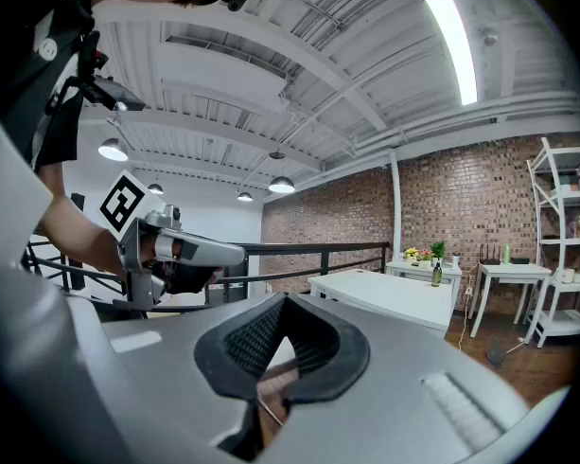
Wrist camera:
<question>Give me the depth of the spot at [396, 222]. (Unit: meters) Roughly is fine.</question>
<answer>Maybe 1.9 metres.</answer>
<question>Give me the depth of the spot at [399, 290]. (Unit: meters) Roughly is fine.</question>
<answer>Maybe 0.7 metres.</answer>
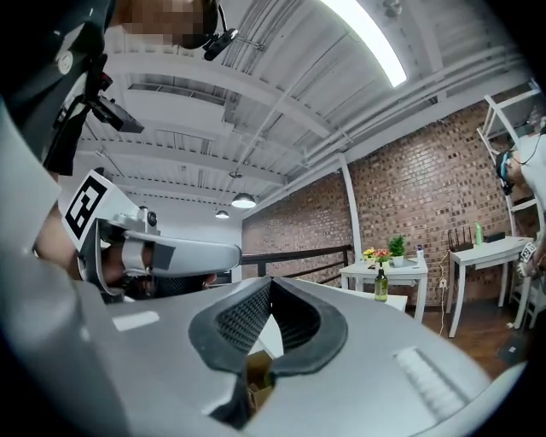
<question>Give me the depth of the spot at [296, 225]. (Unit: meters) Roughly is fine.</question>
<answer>Maybe 2.8 metres.</answer>
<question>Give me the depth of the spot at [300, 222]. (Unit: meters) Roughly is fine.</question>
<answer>Maybe 2.7 metres.</answer>
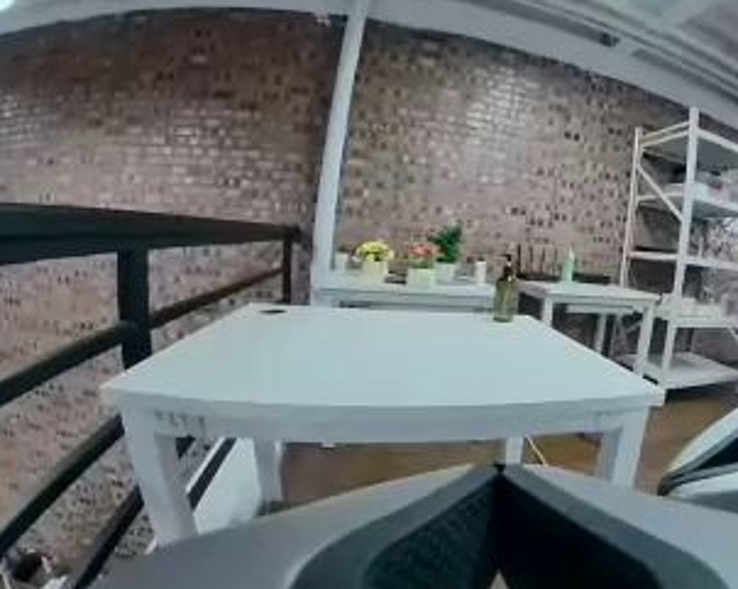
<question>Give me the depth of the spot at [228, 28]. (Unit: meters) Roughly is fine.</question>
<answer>Maybe 2.1 metres.</answer>
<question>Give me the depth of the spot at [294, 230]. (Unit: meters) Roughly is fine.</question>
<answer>Maybe 2.1 metres.</answer>
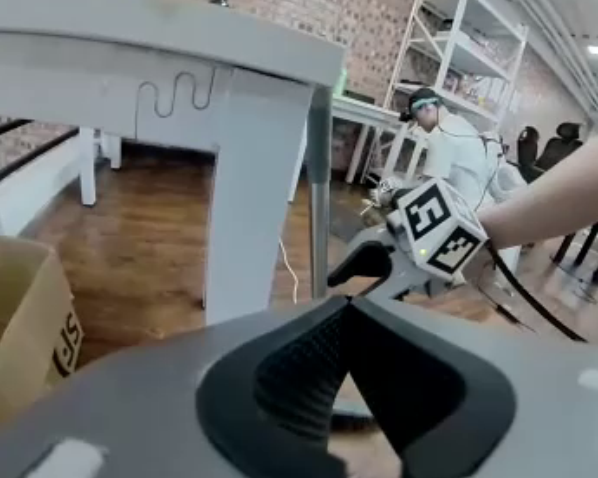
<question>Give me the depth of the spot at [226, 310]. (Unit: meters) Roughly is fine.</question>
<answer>Maybe 0.2 metres.</answer>
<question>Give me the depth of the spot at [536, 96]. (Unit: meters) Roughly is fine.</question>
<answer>Maybe 2.5 metres.</answer>
